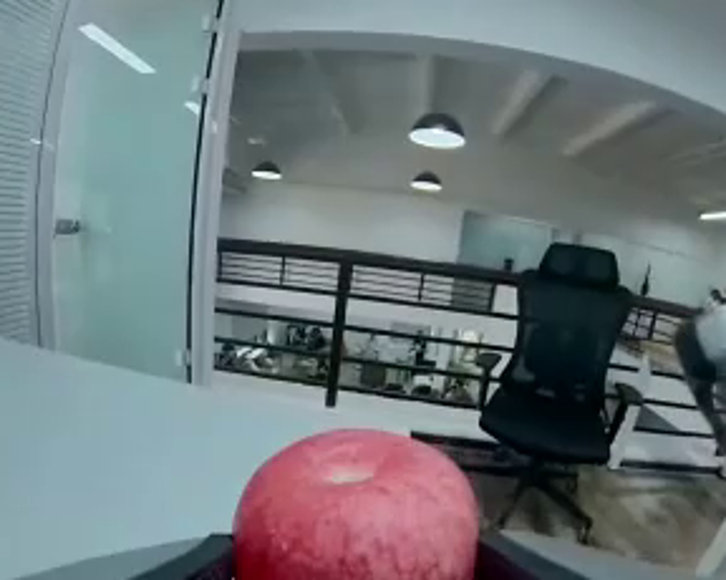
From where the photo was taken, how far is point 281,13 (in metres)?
1.937

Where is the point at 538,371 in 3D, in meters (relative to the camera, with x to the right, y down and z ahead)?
(0.833, 0.373, 1.671)

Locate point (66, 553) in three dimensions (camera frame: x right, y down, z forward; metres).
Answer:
(-0.242, 0.202, 0.214)

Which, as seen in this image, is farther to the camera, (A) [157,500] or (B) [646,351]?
(B) [646,351]

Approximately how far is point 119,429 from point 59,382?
218mm

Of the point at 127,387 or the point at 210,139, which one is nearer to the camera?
the point at 127,387

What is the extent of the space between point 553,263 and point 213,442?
5.547 ft

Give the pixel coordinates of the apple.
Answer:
[351, 553]

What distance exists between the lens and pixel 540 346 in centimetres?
167.4

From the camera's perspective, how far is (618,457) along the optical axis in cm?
176.5

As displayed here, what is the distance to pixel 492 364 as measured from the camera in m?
1.527

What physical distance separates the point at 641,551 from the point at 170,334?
2440 millimetres

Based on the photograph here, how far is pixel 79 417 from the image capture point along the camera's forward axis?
16.93 inches

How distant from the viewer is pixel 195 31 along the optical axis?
169.3 centimetres

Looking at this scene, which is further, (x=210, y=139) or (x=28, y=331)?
(x=210, y=139)

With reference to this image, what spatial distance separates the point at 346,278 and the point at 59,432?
1816 mm

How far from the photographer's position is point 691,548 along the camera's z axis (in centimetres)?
112.9

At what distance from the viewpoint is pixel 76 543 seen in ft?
0.749
